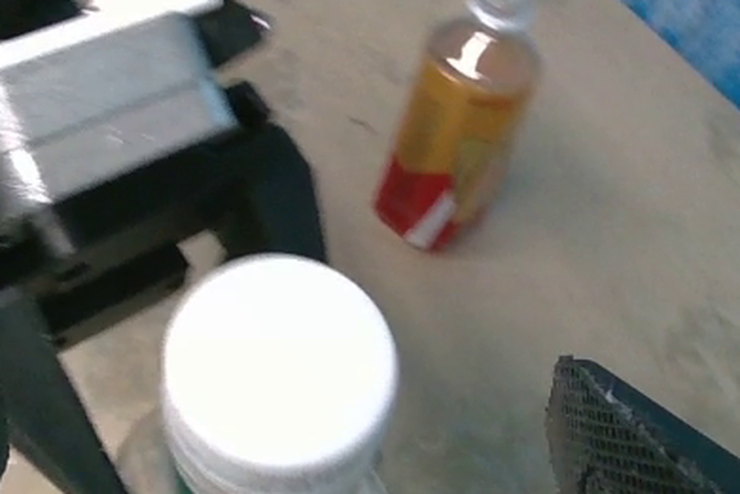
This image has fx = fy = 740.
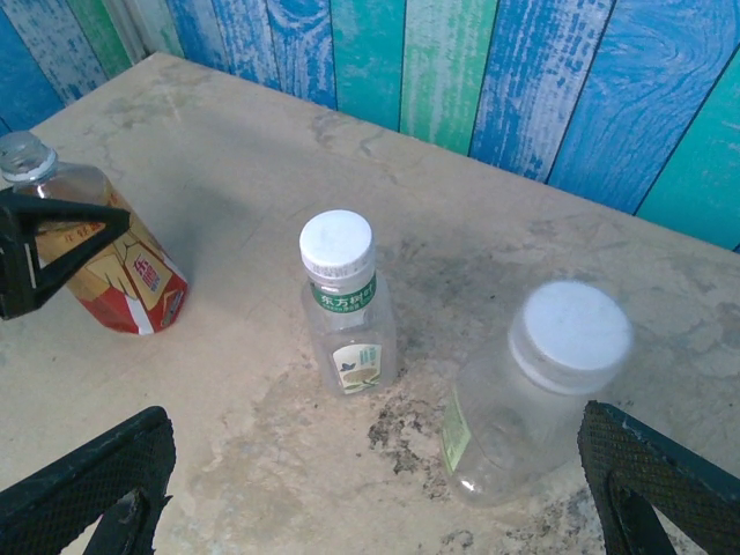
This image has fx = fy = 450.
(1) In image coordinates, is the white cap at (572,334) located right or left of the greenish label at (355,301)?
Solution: right
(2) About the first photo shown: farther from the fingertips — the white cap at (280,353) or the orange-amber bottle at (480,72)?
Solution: orange-amber bottle
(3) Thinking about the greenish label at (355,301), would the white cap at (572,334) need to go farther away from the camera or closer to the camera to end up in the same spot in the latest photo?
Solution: farther
